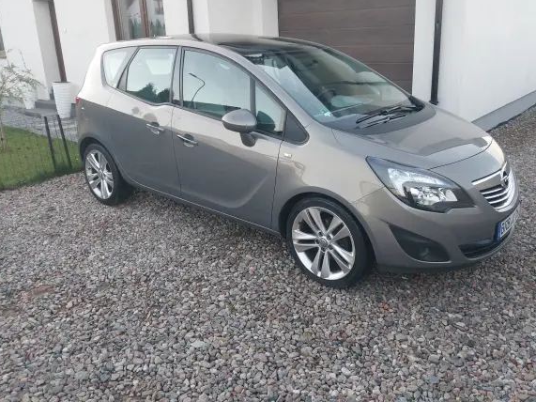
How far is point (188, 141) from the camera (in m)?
3.845
